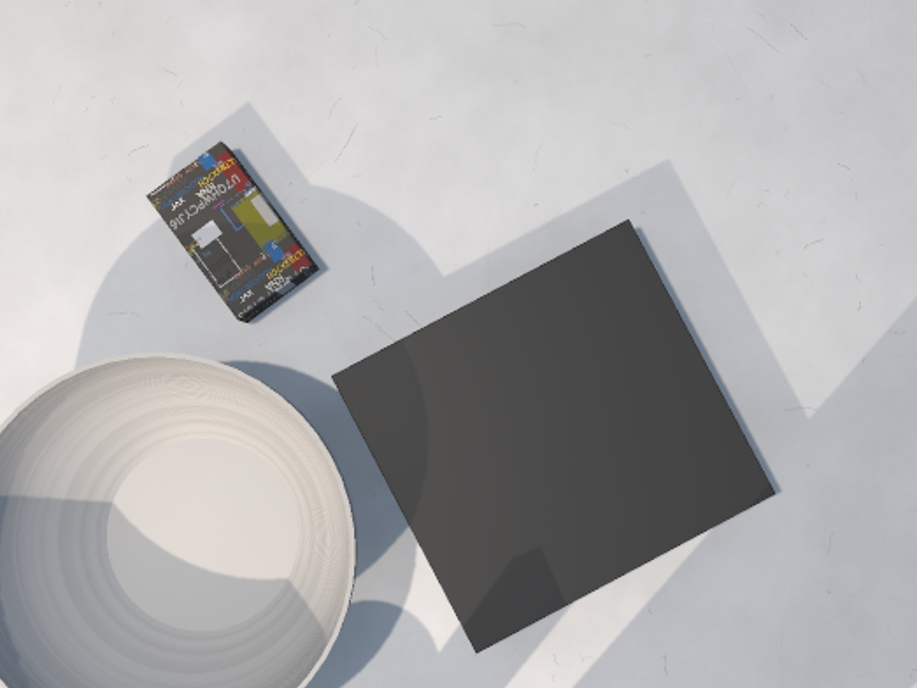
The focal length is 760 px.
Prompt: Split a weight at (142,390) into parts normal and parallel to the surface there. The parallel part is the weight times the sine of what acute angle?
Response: Roughly 51°

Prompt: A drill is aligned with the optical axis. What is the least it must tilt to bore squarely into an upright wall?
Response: Roughly 83°

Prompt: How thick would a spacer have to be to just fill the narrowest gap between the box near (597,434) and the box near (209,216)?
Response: Roughly 0.056 m

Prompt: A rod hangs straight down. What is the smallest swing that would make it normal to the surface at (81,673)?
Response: Roughly 53°

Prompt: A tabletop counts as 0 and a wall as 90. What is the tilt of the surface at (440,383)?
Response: Roughly 0°

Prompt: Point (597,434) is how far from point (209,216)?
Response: Roughly 0.239 m

